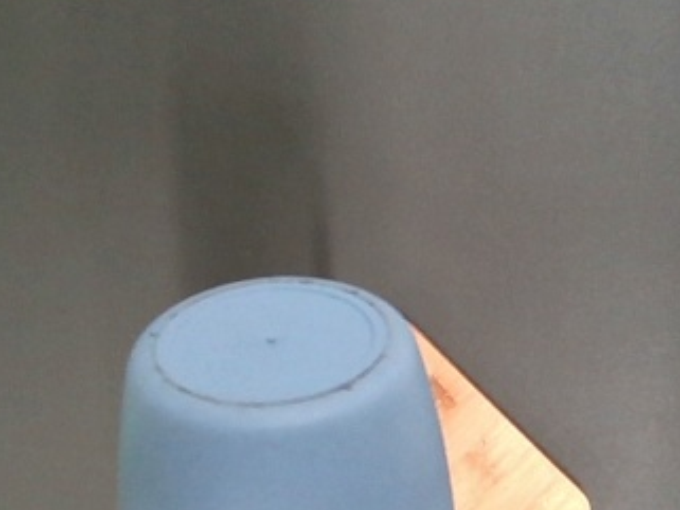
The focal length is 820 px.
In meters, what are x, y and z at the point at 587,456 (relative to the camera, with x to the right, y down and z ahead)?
(0.144, 0.117, 0.462)

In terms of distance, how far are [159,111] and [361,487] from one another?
395mm

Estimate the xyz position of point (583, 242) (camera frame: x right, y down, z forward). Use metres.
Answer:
(0.138, -0.006, 0.466)

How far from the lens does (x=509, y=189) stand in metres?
0.473

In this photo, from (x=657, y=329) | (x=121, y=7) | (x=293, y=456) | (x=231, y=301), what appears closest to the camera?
(x=293, y=456)

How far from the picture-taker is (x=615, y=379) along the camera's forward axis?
46.1cm

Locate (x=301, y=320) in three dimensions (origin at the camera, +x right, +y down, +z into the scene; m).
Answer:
(-0.008, 0.015, 0.178)

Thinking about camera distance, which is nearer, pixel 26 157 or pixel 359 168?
pixel 359 168

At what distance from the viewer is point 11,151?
520 millimetres

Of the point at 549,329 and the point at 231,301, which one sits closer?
the point at 231,301

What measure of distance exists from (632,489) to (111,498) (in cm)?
31.8

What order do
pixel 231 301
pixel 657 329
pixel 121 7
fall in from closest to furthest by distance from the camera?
pixel 231 301 → pixel 657 329 → pixel 121 7

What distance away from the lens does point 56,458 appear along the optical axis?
51.2cm

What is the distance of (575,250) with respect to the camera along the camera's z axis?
1.531ft

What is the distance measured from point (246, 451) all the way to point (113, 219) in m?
0.386

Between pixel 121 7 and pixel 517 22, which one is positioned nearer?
pixel 517 22

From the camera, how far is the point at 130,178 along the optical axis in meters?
0.507

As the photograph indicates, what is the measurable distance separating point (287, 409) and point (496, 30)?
373 mm

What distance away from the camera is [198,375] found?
0.161 m

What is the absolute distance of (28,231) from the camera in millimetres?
517

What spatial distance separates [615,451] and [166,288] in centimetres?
28.3

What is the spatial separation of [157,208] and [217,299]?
330mm

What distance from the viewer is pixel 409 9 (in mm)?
484
